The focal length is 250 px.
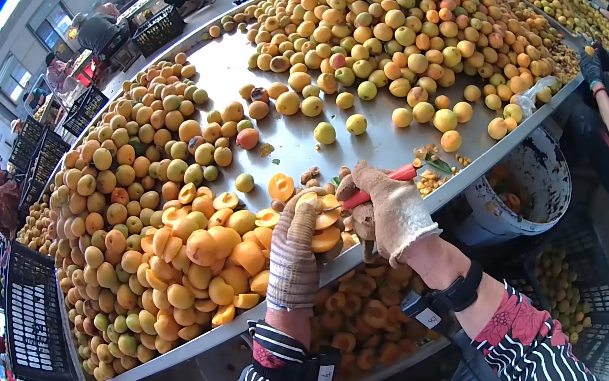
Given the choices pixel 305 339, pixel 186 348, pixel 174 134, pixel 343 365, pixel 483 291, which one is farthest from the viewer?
pixel 174 134

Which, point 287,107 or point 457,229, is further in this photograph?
point 457,229

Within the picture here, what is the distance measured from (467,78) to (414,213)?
0.495 meters

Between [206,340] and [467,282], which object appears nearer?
[467,282]

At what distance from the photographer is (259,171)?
1.736 feet

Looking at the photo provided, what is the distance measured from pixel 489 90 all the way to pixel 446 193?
0.332 meters

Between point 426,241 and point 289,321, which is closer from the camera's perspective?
point 426,241

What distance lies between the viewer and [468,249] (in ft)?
2.253

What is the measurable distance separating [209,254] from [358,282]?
320 mm

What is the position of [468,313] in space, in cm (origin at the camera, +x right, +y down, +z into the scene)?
(18.7, 14.0, 22.0)

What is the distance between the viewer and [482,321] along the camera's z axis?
0.206m

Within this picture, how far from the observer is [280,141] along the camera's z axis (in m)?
0.536

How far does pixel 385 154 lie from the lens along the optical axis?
477 millimetres

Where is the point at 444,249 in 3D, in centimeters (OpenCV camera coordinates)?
(14.7, 6.1, 23.2)

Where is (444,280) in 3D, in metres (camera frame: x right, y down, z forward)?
(0.153, 0.097, 0.233)

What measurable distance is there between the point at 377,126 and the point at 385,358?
49.9 cm

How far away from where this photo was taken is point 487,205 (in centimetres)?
44.5

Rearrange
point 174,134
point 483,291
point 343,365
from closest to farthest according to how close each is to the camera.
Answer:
point 483,291
point 343,365
point 174,134

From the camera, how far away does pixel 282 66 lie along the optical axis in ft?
1.950

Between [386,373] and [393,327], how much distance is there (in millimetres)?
114

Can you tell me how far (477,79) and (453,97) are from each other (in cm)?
10.6

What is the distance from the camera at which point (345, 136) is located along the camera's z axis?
0.520 m

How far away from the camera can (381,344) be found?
1.494 feet
